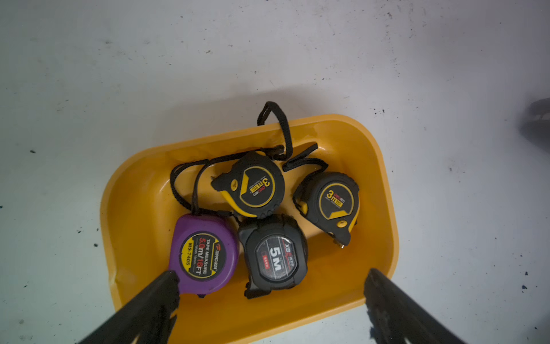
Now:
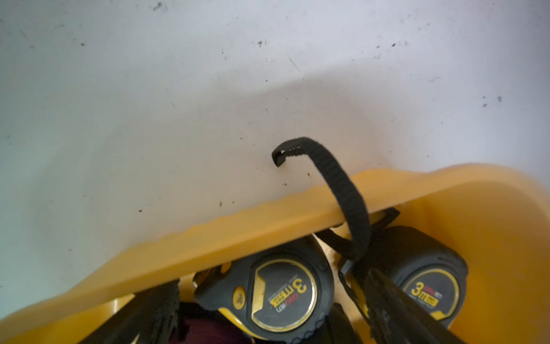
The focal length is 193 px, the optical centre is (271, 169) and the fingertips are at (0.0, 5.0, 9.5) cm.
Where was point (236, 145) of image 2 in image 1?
[238, 119]
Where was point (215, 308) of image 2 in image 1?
[220, 189]
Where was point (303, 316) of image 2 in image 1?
[267, 200]
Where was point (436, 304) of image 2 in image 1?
[341, 206]
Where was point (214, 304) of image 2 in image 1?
[220, 186]
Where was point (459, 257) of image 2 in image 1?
[353, 181]
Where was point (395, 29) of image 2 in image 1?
[323, 71]
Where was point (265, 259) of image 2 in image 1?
[249, 165]
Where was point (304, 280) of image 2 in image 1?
[268, 179]
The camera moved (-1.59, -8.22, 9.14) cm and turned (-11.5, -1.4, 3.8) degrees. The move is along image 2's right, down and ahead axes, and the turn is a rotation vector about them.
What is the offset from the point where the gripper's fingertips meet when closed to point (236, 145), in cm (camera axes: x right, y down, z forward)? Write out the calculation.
Same point in image 1: (238, 119)
Lens distortion: small, but non-square pixels can throw off triangulation
Depth by eye ≈ 12.2 cm
Right of the camera = (x - centre x) × depth / focal length = (236 - 271) × 12.2 / 193 = -2.2 cm
Down from the camera = (y - centre y) × depth / focal length = (145 - 169) × 12.2 / 193 = -1.5 cm
Offset = (right, down, depth) - fingertips = (-2.2, -1.5, 12.2) - (0.0, 5.0, 9.5) = (-2.2, -6.5, 2.7) cm
Would the fingertips close on that exact spot? no
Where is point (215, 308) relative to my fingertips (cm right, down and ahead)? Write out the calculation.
Same point in image 1: (220, 189)
Lens distortion: small
Corrected for the turn = (220, 189) rotated by (11.5, 1.4, -3.8) degrees = (225, 153)
Shift in y = 153 - 308 = -155 px
Pixels from centre = 153 - 169 = -16 px
Depth = (focal length × move down - pixels from centre × move ahead) / shift = (193 × (-8.22) - (-16) × 9.14) / (-155) = (-1586.46 - (-146.24)) / (-155) = -1440.22 / (-155) = 9.3 cm
Right of the camera ≈ -2.7 cm
Down from the camera ≈ 6.2 cm
Offset = (right, down, depth) - fingertips = (-2.7, 6.2, 9.3) - (0.0, 5.0, 9.5) = (-2.7, 1.2, -0.2) cm
Would the fingertips close on that exact spot? maybe
